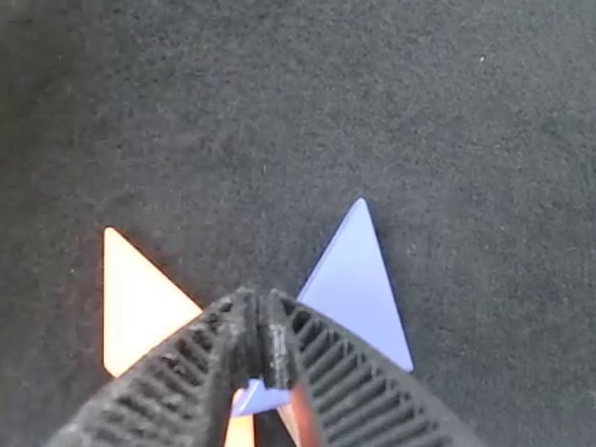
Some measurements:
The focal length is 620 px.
Q: Need depth of pixel (330, 164) from the camera.
A: About 187 mm.
Q: How far from the camera would you say the orange triangle at (138, 305) is?
A: About 160 mm.
Q: From where this photo was taken, how far away is pixel (518, 84)?
A: About 209 mm.
